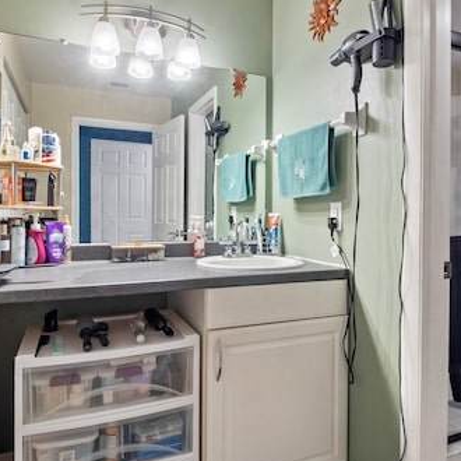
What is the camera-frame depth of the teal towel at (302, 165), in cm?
177.8
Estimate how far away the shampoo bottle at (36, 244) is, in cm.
165.3
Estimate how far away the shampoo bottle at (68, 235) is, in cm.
175.3
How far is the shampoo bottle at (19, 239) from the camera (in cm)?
159.1
